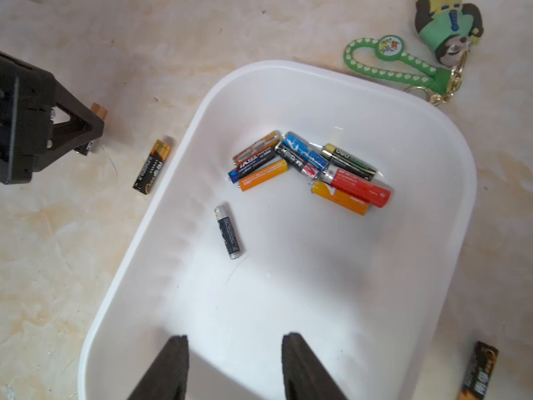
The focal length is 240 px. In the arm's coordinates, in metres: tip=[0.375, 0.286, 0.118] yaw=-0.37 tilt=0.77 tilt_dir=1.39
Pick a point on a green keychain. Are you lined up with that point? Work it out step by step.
Green keychain: at (439, 80)
Going straight down, the gripper lands at: (256, 323)
Error right in the picture ~ 0.156 m
Error up in the picture ~ 0.178 m
Picture right, in the arm's axes = (cos(yaw), sin(yaw)) = (cos(-0.37), sin(-0.37)) = (0.932, -0.362)
Picture up, in the arm's axes = (-sin(yaw), cos(yaw)) = (0.362, 0.932)
Move = error right * picture right + error up * picture up = 0.156 * (0.932, -0.362) + 0.178 * (0.362, 0.932) = (0.210, 0.109) m
Target = tip + move = (0.375, 0.286) + (0.210, 0.109) = (0.585, 0.395) m
Length of the move = sqrt(0.210**2 + 0.109**2) = 0.237 m
Lined up (within 0.02 m)? 0.237 >= 0.02, so no
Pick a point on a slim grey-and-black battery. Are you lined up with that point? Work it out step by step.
Slim grey-and-black battery: at (220, 213)
Going straight down, the gripper lands at: (256, 323)
Error right in the picture ~ -0.028 m
Error up in the picture ~ 0.084 m
Picture right, in the arm's axes = (cos(yaw), sin(yaw)) = (cos(-0.37), sin(-0.37)) = (0.932, -0.362)
Picture up, in the arm's axes = (-sin(yaw), cos(yaw)) = (0.362, 0.932)
Move = error right * picture right + error up * picture up = -0.028 * (0.932, -0.362) + 0.084 * (0.362, 0.932) = (0.004, 0.088) m
Target = tip + move = (0.375, 0.286) + (0.004, 0.088) = (0.379, 0.374) m
Length of the move = sqrt(0.004**2 + 0.088**2) = 0.088 m
Lined up (within 0.02 m)? 0.088 >= 0.02, so no
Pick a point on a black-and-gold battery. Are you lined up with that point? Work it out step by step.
Black-and-gold battery: at (157, 157)
Going straight down, the gripper lands at: (256, 323)
Error right in the picture ~ -0.088 m
Error up in the picture ~ 0.136 m
Picture right, in the arm's axes = (cos(yaw), sin(yaw)) = (cos(-0.37), sin(-0.37)) = (0.932, -0.362)
Picture up, in the arm's axes = (-sin(yaw), cos(yaw)) = (0.362, 0.932)
Move = error right * picture right + error up * picture up = -0.088 * (0.932, -0.362) + 0.136 * (0.362, 0.932) = (-0.033, 0.159) m
Target = tip + move = (0.375, 0.286) + (-0.033, 0.159) = (0.342, 0.445) m
Length of the move = sqrt((-0.033)**2 + 0.159**2) = 0.162 m
Lined up (within 0.02 m)? 0.162 >= 0.02, so no
